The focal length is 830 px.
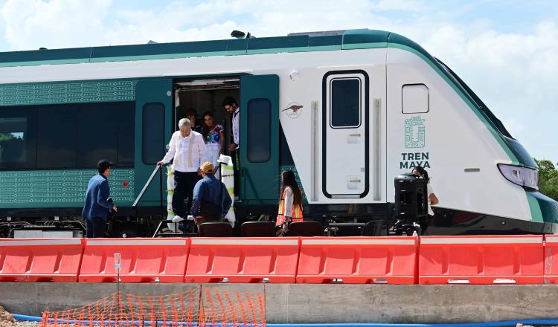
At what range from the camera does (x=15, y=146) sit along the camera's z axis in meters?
13.9

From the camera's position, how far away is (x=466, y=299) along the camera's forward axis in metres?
8.37

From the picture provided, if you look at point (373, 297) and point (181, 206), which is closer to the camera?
point (373, 297)

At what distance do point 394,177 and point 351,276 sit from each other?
2.65m

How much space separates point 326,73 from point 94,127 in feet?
12.8

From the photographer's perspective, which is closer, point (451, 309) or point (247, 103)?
point (451, 309)

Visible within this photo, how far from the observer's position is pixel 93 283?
988 cm

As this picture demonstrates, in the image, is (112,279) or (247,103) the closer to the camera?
(112,279)

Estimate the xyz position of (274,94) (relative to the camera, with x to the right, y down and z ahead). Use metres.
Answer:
(-0.07, -1.05, 12.55)

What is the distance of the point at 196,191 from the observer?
11828mm

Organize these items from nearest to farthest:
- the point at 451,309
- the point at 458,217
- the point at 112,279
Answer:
1. the point at 451,309
2. the point at 112,279
3. the point at 458,217

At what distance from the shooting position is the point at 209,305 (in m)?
9.30

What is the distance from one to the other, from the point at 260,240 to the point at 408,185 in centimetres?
224

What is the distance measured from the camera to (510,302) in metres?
8.25

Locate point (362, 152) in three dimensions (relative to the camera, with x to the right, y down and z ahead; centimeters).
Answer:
(121, -16, 1207)

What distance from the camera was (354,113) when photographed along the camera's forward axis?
1213 centimetres

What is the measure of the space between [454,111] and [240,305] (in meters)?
4.63

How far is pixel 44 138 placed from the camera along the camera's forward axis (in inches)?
540

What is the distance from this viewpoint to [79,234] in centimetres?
1367

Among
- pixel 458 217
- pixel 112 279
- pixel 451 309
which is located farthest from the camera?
pixel 458 217

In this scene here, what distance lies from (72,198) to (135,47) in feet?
8.68

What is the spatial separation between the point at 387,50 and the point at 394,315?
484 cm

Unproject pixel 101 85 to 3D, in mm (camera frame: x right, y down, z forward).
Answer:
(-2849, -1260, 13391)
